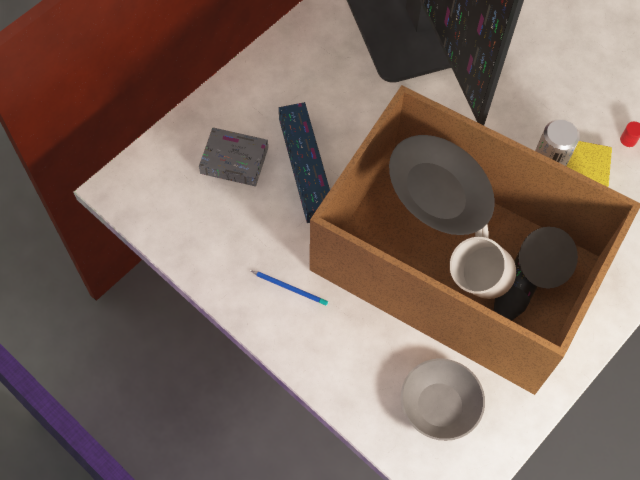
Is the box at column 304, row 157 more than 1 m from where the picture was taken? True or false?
true

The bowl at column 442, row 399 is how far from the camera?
1.37 m

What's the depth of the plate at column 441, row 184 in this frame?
1.37 m

